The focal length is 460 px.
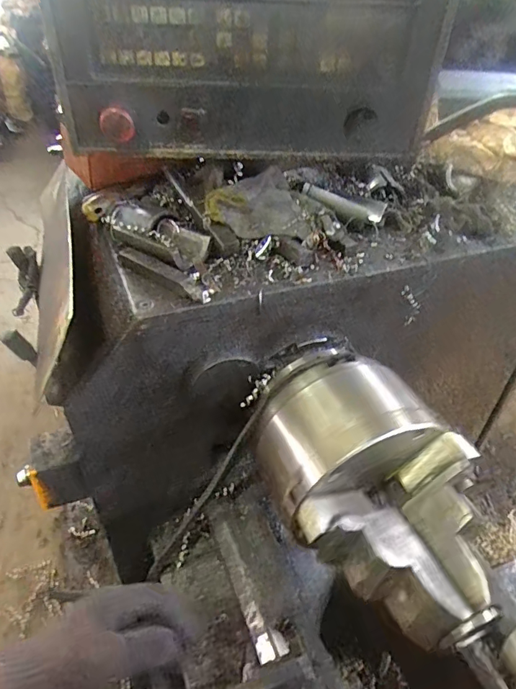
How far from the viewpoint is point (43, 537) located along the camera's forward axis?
1434mm

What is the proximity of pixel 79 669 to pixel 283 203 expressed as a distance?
1.725ft

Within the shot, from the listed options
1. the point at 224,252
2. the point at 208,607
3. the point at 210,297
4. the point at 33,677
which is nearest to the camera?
the point at 33,677

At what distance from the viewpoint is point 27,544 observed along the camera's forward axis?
141.7 cm

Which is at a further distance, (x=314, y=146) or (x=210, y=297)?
(x=314, y=146)

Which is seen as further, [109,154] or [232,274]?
[109,154]

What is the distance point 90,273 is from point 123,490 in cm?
29.4

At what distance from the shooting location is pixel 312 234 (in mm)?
570

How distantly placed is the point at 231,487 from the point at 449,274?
43.0cm

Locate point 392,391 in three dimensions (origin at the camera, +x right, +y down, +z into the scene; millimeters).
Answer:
(142, 50, 490)

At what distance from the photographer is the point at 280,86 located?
544 mm

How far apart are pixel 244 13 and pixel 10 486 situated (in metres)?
1.542

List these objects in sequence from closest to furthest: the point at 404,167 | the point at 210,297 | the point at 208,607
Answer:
1. the point at 210,297
2. the point at 208,607
3. the point at 404,167

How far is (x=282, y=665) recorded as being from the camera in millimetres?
492

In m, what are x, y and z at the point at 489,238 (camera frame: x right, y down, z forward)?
(0.323, -0.148, 0.649)

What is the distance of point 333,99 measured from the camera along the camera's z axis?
0.562 meters

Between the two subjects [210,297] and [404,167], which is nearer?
[210,297]

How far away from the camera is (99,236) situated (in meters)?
0.611

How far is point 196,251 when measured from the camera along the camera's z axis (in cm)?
55.9

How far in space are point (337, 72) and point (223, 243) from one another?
24.1 cm

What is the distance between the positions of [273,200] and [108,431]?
358mm

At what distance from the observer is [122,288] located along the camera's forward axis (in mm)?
520

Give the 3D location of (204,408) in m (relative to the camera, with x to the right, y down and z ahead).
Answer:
(-0.068, 0.081, 0.588)
